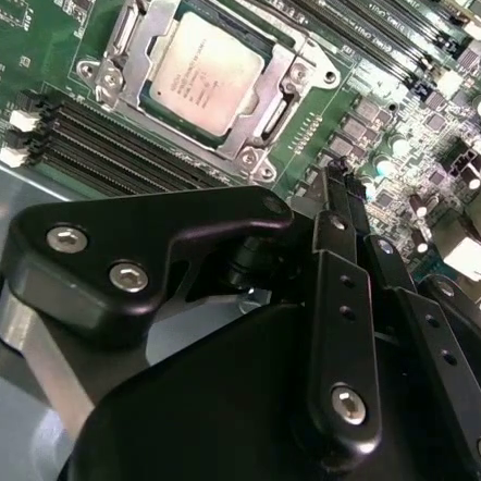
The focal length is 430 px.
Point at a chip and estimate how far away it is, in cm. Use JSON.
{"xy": [204, 74], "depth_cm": 18.6}
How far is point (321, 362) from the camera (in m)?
0.07
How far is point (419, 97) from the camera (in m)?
0.18
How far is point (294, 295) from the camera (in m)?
0.10
